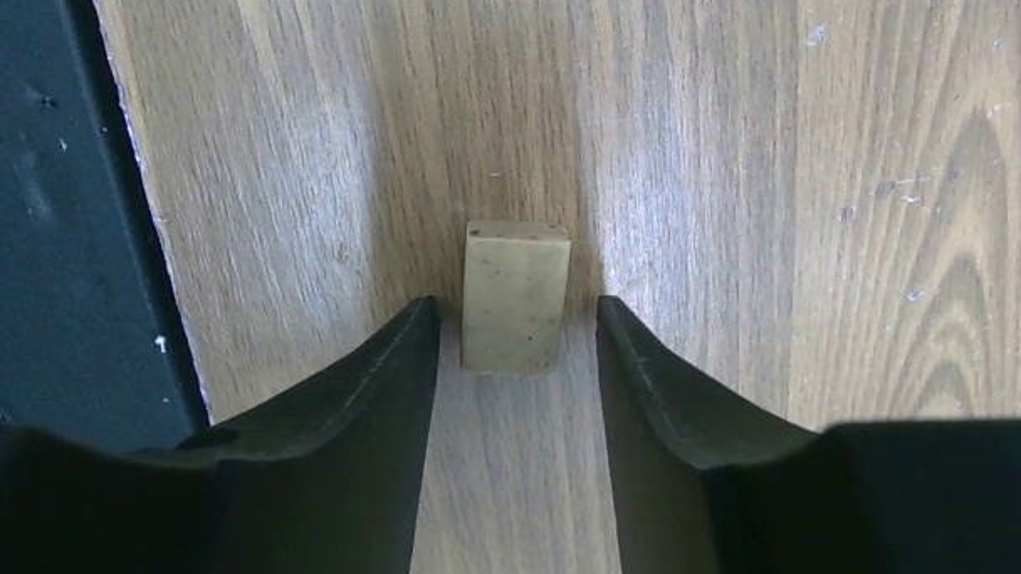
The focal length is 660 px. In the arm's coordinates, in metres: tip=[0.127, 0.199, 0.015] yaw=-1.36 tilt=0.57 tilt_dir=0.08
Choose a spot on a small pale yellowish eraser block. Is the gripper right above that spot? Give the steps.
Small pale yellowish eraser block: at (516, 297)
Spot straight below the gripper: (514, 312)
Error right in the picture: about 0.000 m
Error up in the picture: about 0.007 m
Picture right, in the arm's axes = (cos(yaw), sin(yaw)) = (cos(-1.36), sin(-1.36)) = (0.209, -0.978)
Picture up, in the arm's axes = (-sin(yaw), cos(yaw)) = (0.978, 0.209)
Move = error right * picture right + error up * picture up = 0.000 * (0.209, -0.978) + 0.007 * (0.978, 0.209) = (0.007, 0.001) m
New position = tip + move = (0.127, 0.199) + (0.007, 0.001) = (0.134, 0.200) m
Length of the move = sqrt(0.007^2 + 0.001^2) = 0.007 m
Lined up (within 0.02 m)? 0.007 < 0.02, so yes
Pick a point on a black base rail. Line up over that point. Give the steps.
Black base rail: at (51, 155)
Spot straight below the gripper: (514, 312)
Error right in the picture: about -0.095 m
Error up in the picture: about 0.038 m
Picture right, in the arm's axes = (cos(yaw), sin(yaw)) = (cos(-1.36), sin(-1.36)) = (0.209, -0.978)
Picture up, in the arm's axes = (-sin(yaw), cos(yaw)) = (0.978, 0.209)
Move = error right * picture right + error up * picture up = -0.095 * (0.209, -0.978) + 0.038 * (0.978, 0.209) = (0.017, 0.101) m
New position = tip + move = (0.127, 0.199) + (0.017, 0.101) = (0.144, 0.300) m
Length of the move = sqrt(0.017^2 + 0.101^2) = 0.102 m
Already lined up (within 0.02 m)? 0.102 >= 0.02, so no
